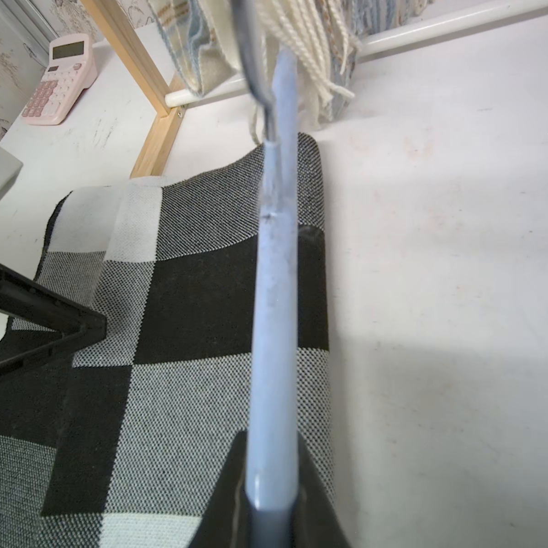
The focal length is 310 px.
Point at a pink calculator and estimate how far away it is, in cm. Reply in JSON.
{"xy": [72, 73], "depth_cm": 48.5}
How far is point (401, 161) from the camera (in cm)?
22.1
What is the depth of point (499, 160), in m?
0.195
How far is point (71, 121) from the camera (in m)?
0.464
